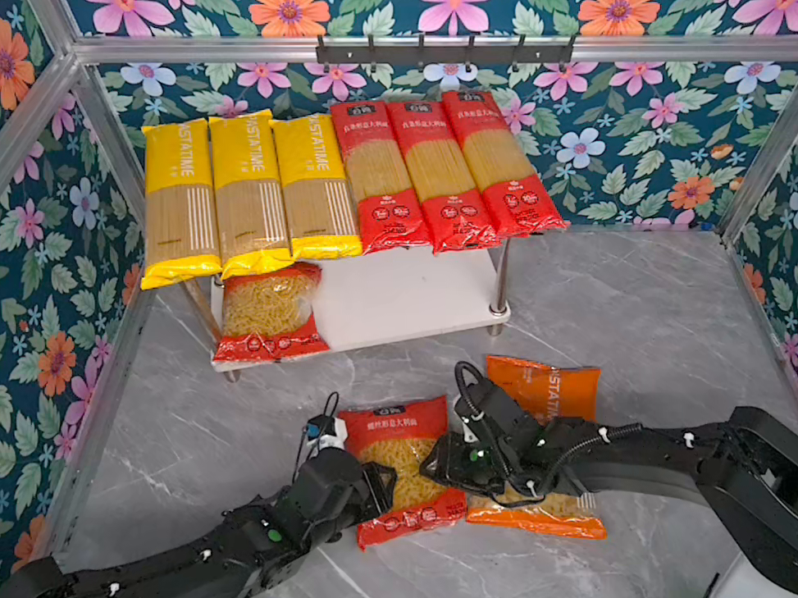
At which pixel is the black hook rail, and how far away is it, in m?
(370, 55), 0.936 m
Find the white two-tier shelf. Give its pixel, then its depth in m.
(366, 301), 1.024 m
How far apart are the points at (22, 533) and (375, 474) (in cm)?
53.6
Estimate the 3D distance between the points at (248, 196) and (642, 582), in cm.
73.6
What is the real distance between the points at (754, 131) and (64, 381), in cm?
127.0
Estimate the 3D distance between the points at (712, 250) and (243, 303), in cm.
91.1
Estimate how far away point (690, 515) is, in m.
0.873
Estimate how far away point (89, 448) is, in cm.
98.8
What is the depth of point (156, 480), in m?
0.906
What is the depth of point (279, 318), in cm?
97.5
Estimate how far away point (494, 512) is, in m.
0.853
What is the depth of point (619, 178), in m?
1.179
